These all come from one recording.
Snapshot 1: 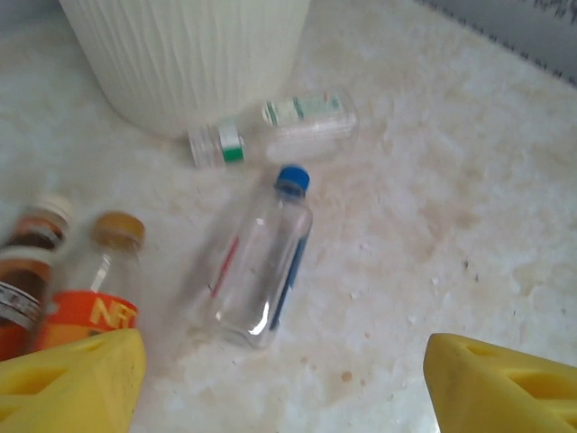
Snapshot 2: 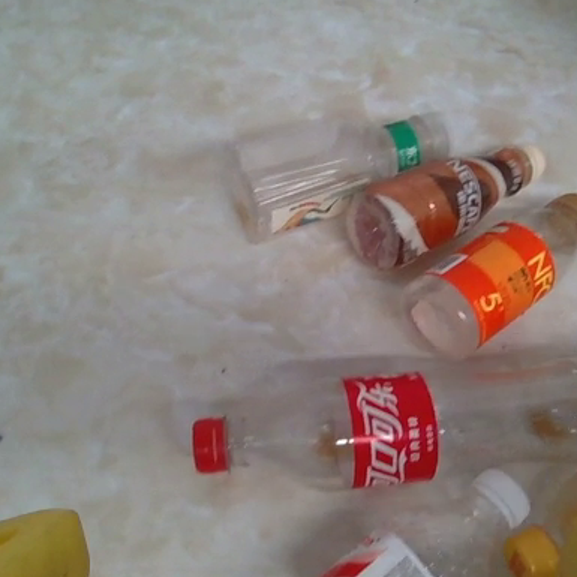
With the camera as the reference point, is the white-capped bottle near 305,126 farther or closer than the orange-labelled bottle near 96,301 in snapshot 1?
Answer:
farther
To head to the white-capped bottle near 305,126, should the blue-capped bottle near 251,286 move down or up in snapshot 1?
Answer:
up
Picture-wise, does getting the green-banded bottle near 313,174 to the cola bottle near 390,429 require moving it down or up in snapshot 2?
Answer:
down
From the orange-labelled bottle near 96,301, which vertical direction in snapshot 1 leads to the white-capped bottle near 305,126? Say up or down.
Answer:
up
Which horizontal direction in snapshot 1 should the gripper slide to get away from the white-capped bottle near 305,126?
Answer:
left
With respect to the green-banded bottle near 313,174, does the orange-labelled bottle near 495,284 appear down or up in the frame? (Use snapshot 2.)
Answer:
down
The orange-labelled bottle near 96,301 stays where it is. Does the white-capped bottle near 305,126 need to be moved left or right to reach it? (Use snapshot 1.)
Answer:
left
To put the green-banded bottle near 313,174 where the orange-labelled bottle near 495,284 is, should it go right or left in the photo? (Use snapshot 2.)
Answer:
right
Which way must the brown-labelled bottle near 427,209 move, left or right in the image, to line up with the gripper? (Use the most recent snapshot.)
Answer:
left
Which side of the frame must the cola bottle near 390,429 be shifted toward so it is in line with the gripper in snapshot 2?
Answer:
left
